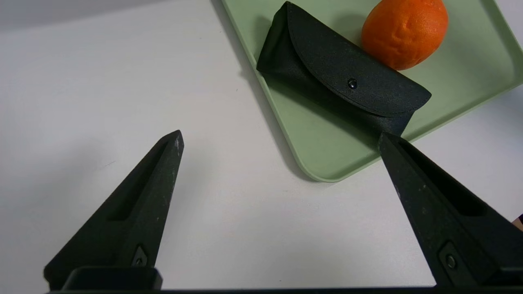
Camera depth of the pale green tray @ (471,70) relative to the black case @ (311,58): farther.
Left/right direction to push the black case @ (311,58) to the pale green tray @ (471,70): right.
